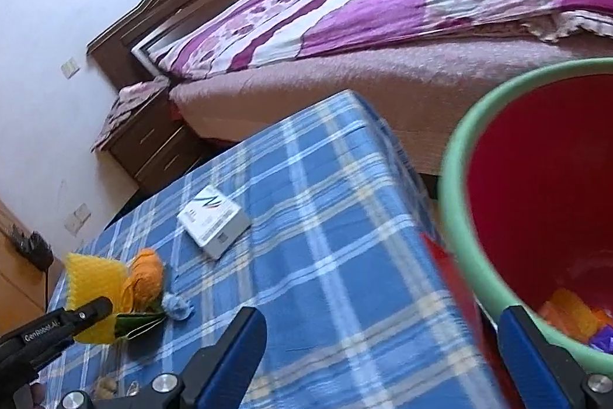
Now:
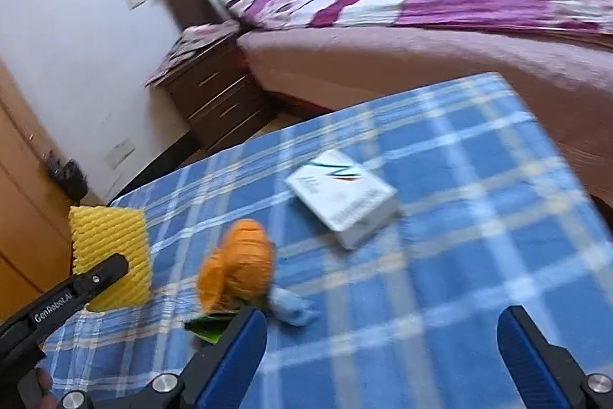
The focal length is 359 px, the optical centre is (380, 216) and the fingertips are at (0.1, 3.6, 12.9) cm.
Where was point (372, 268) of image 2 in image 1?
[229, 270]
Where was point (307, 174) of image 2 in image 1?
[190, 208]
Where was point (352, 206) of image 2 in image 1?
[214, 226]
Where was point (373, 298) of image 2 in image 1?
[228, 291]
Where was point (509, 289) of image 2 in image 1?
[317, 267]
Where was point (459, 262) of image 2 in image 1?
[284, 254]
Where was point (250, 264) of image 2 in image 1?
[144, 279]
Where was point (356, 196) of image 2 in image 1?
[217, 218]
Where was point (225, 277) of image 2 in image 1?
[133, 292]
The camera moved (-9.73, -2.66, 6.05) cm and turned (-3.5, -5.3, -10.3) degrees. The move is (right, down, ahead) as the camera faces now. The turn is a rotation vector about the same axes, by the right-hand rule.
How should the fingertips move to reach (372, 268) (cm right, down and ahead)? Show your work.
Match in image 1: (229, 270)
Lens distortion: too large to triangulate
Depth by eye ~ 22.6 cm
Right of the camera = (x - centre x) * depth / focal length = (372 - 380) * 22.6 / 359 = -0.5 cm
Down from the camera = (y - centre y) * depth / focal length = (268 - 216) * 22.6 / 359 = 3.3 cm
Offset = (right, down, depth) - fingertips = (-0.5, 3.3, 22.6) - (0.1, 3.6, 12.9) = (-0.6, -0.3, 9.7) cm
Is that point where the fingertips would close? no
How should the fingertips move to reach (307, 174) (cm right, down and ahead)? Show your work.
Match in image 1: (190, 208)
Lens distortion: too large to triangulate
Depth by eye ~ 28.3 cm
Right of the camera ~ -5.9 cm
Down from the camera ~ -3.4 cm
Offset = (right, down, depth) - fingertips = (-5.9, -3.4, 28.3) - (0.1, 3.6, 12.9) = (-6.0, -7.0, 15.4) cm
Is that point where the fingertips would close? no
